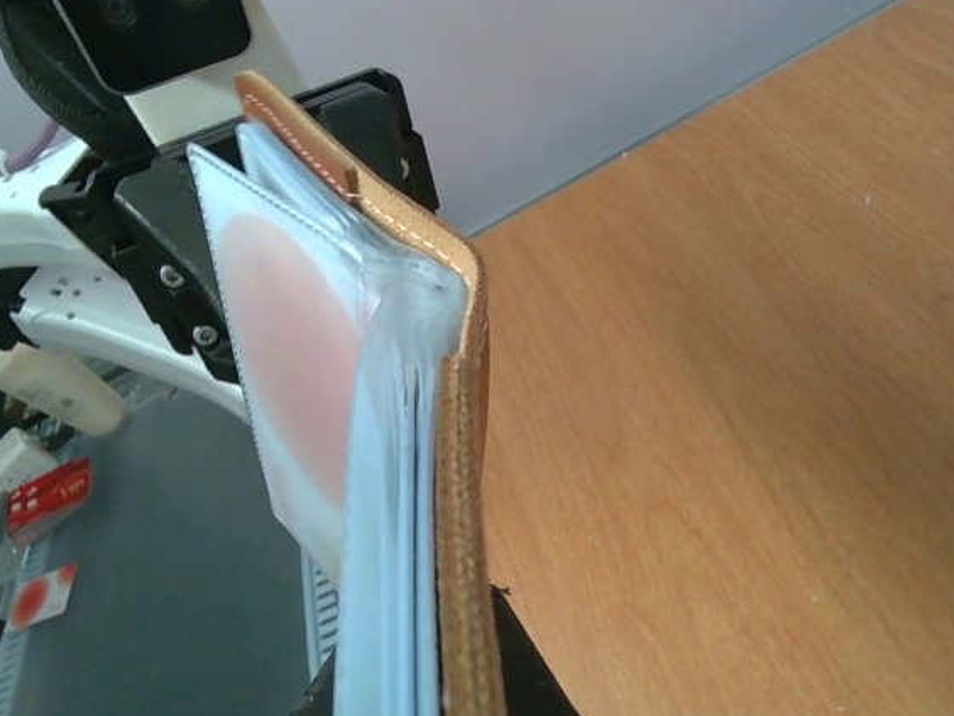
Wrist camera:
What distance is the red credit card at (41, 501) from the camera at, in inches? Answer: The depth is 29.0 in.
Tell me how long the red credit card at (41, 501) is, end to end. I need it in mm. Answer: Somewhere around 111 mm.
